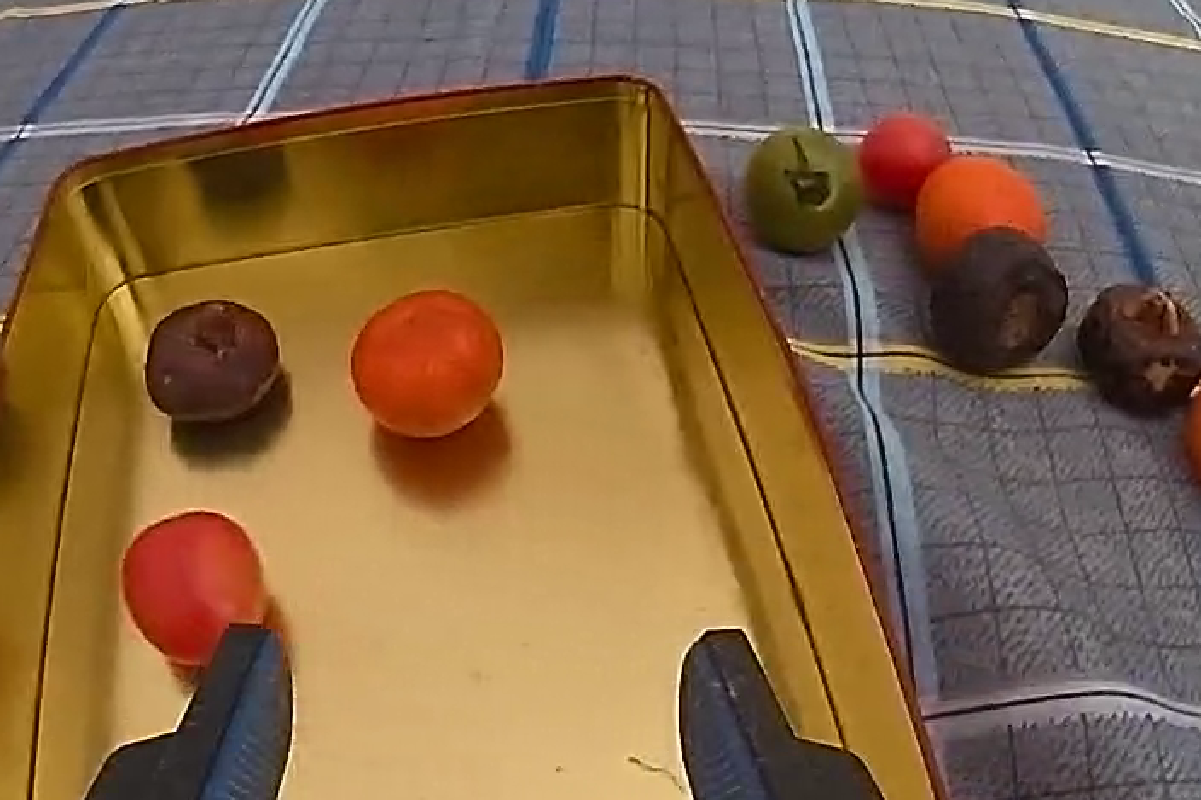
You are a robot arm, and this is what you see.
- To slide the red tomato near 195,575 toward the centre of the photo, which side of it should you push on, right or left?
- left
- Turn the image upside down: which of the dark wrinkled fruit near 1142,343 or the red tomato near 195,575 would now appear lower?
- the dark wrinkled fruit
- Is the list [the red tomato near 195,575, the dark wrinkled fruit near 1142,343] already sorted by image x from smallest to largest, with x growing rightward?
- yes
